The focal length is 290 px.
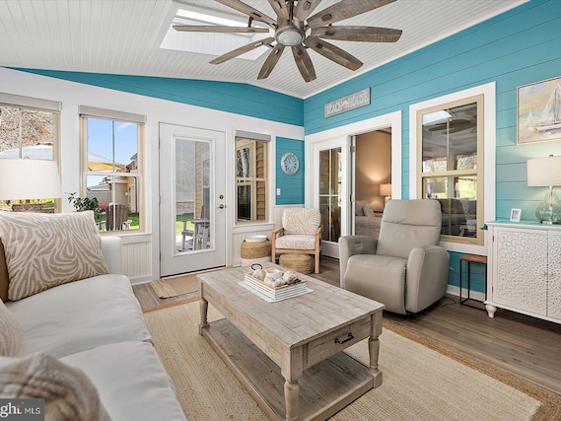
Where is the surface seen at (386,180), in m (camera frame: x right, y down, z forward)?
(2.51, -0.70, 6.62)

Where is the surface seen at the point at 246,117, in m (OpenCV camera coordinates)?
(-0.52, -1.47, 4.56)

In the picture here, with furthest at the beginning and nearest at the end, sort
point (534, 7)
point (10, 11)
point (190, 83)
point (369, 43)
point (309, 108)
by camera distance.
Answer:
point (309, 108) > point (190, 83) > point (369, 43) > point (534, 7) > point (10, 11)

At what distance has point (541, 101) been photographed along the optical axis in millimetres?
2463

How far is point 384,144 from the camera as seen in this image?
6.66 metres

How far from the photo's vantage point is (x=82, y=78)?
3.33 m

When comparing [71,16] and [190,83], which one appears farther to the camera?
[190,83]

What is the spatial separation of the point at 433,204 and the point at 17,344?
3211mm

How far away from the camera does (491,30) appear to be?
2.79 m

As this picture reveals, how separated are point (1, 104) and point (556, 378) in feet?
16.6

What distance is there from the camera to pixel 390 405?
4.87 feet

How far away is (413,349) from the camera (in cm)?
200

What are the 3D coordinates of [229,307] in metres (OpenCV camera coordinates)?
(-0.32, 0.61, 1.81)

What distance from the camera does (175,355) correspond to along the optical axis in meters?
2.01

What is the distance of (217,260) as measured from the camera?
4.34m

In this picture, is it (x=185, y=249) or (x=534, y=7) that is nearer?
(x=534, y=7)

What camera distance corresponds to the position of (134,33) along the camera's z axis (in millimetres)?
2641

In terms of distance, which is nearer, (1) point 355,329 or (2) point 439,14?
(1) point 355,329

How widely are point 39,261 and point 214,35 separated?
289 cm

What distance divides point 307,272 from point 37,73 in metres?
3.80

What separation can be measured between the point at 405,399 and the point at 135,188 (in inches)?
144

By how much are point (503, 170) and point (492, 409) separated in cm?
224

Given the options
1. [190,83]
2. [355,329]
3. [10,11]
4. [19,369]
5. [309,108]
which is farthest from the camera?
[309,108]
